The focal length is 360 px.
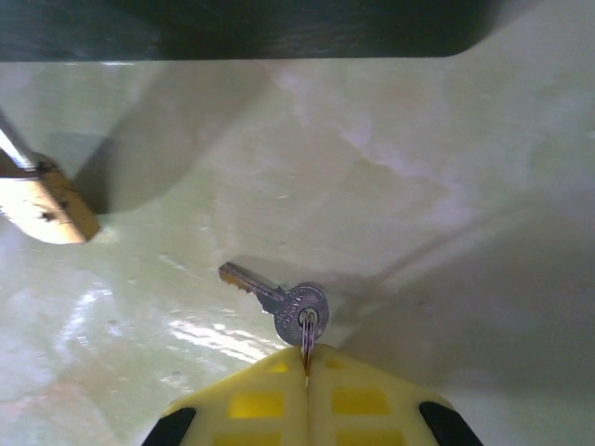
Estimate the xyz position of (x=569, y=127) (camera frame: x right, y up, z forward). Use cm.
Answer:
(6.1, 2.2, 8.1)

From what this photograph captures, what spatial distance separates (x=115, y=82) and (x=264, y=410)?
0.354ft

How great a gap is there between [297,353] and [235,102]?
0.070 meters

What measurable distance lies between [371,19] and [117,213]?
0.093 meters

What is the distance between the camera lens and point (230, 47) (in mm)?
99

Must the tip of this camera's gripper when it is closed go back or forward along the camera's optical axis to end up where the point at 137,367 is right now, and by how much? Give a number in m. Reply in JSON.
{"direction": "forward", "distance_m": 0.019}

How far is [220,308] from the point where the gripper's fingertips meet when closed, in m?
0.030

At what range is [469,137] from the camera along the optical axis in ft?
0.284

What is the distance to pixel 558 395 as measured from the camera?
80mm

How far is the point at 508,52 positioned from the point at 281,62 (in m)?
0.057

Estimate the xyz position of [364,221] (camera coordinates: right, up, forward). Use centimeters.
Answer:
(1.7, 0.1, 9.3)

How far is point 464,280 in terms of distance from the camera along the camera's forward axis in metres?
0.086

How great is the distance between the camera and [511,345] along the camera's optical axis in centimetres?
8.3

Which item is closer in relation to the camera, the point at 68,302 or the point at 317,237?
the point at 317,237

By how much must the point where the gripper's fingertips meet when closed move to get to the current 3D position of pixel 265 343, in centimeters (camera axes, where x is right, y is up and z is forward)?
(-1.1, 0.3, 0.7)

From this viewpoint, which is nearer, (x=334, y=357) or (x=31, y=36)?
(x=334, y=357)

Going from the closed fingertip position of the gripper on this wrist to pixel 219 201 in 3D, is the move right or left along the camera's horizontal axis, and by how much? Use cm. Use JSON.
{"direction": "left", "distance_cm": 2.5}

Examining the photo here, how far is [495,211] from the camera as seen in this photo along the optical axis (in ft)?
0.277

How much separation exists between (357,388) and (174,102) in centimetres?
9.4

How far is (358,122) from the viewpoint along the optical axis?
0.309 feet

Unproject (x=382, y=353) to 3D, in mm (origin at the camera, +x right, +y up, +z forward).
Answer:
(21, -33, 91)

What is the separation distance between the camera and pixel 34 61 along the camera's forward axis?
0.126 metres

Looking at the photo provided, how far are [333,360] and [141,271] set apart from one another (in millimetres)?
66

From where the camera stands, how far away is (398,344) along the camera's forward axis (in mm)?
90
